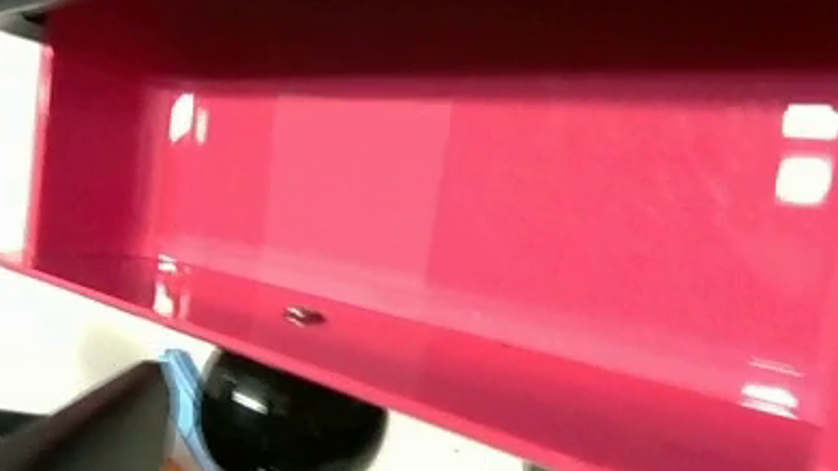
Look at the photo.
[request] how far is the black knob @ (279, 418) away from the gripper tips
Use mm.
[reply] Approx. 30 mm.
